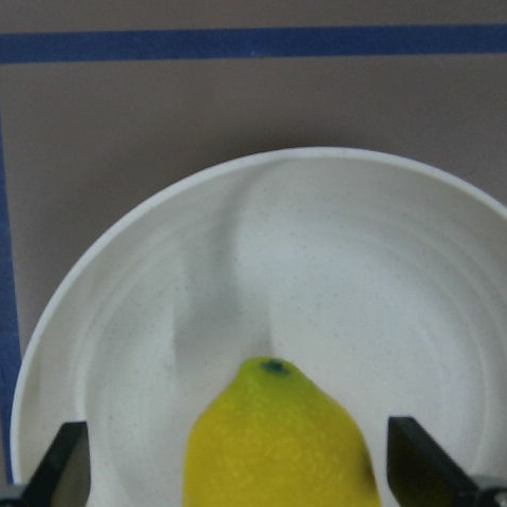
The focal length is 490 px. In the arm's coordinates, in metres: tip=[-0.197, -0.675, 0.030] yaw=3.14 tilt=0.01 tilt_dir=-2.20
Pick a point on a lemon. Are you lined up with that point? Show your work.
Lemon: pixel (281, 445)
Going straight down, the gripper lands at: (235, 433)
Gap right in the image ≈ 0.010 m
Gap up in the image ≈ 0.010 m (measured parallel to the ground, though from here the point appears below the landing spot)
Image right, in the arm's axes = (cos(yaw), sin(yaw)) = (cos(3.14), sin(3.14)) = (-1.000, 0.002)
Image up, in the arm's axes = (-sin(yaw), cos(yaw)) = (-0.002, -1.000)
Move = gap right × image right + gap up × image up = 0.010 × (-1.000, 0.002) + 0.010 × (-0.002, -1.000) = (-0.010, -0.010) m
Target = tip + move = (-0.197, -0.675) + (-0.010, -0.010) = (-0.207, -0.685) m
Distance to move = √((-0.010)² + (-0.010)²) = 0.014 m
Lined up (within 0.02 m)? 0.014 < 0.02, so yes
